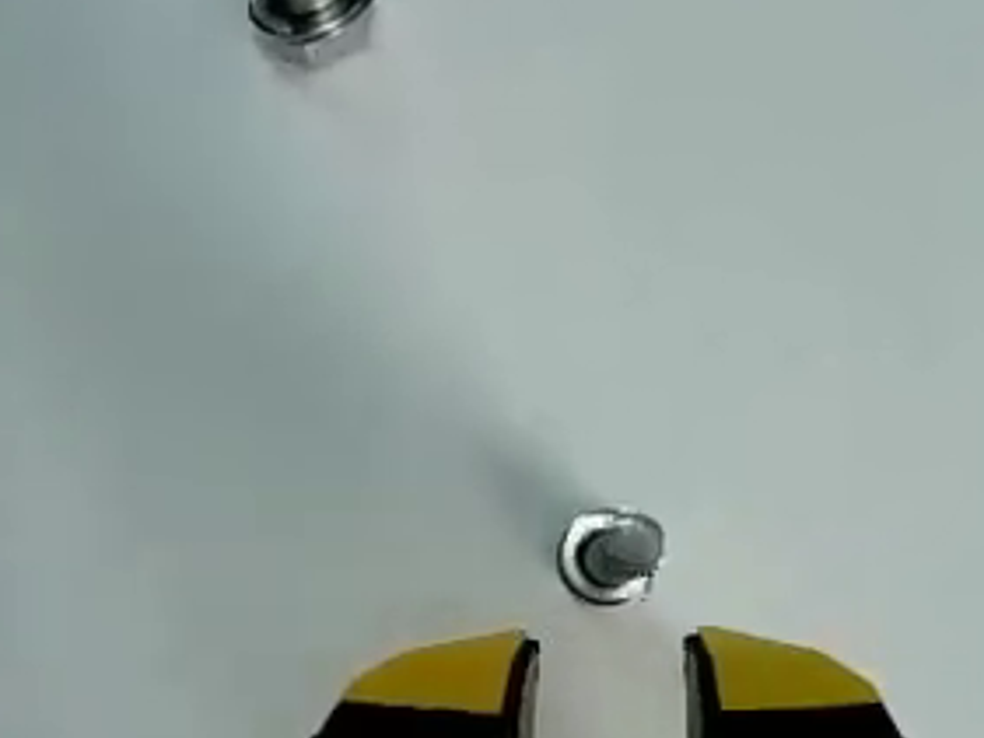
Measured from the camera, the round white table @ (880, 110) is 0.21 meters away.
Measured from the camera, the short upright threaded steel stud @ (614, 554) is 0.15 meters away.
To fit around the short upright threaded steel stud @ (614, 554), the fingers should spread 0.02 meters.
